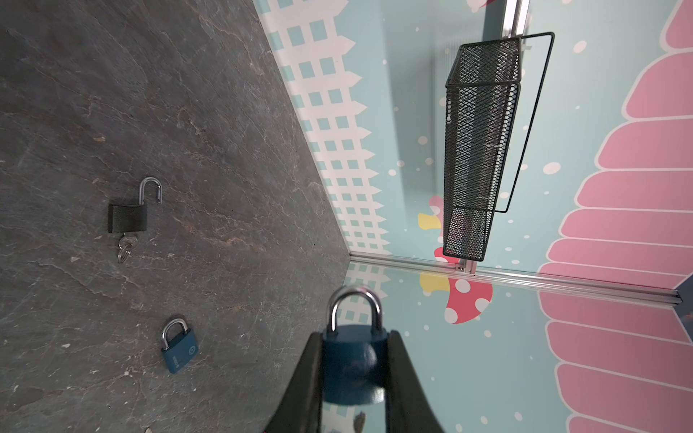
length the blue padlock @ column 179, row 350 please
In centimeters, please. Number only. 6.0
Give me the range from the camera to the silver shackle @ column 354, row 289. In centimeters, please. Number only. 9.1
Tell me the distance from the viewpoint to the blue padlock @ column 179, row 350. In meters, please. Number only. 0.316
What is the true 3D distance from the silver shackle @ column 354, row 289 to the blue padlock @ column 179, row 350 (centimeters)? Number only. 35.1
